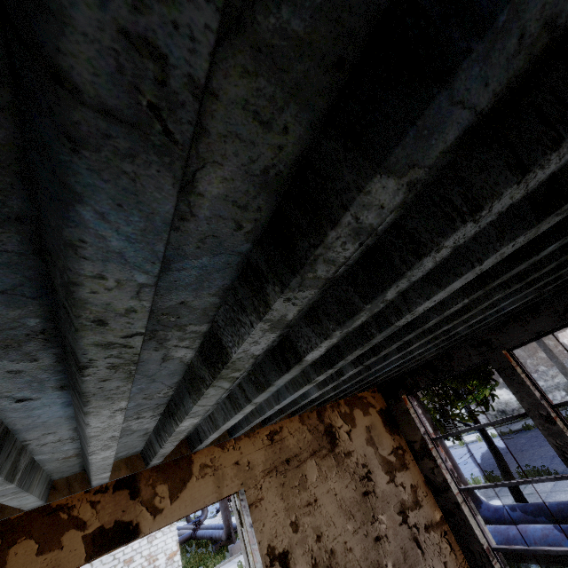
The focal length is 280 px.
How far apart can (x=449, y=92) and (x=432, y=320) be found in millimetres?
1893

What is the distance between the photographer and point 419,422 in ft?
17.0

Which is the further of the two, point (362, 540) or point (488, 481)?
point (488, 481)

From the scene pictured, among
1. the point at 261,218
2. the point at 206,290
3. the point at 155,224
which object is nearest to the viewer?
the point at 155,224

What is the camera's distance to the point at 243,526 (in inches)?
146

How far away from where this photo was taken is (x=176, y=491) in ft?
11.1

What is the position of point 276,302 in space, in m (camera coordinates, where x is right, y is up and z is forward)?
(-0.02, -0.06, 0.92)

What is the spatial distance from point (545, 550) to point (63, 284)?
6185mm

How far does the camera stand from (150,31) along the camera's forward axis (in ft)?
0.96

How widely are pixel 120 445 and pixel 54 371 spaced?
6.55 ft

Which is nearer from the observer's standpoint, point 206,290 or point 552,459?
point 206,290

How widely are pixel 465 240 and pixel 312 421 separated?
441 cm

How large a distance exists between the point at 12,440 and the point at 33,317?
1.23 m

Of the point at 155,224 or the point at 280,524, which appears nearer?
the point at 155,224

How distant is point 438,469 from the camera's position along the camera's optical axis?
4.80 metres

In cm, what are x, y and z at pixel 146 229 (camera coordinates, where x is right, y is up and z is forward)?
(-24, 10, 50)

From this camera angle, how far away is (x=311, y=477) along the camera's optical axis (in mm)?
4176

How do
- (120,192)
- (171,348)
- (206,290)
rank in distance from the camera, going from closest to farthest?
(120,192) → (206,290) → (171,348)

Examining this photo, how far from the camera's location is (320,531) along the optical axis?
3.82 m

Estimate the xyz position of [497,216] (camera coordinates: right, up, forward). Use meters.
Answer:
(0.73, 0.23, 0.97)

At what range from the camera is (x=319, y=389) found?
10.3 feet

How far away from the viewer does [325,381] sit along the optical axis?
3.02 metres

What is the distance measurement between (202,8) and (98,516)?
4.26 metres
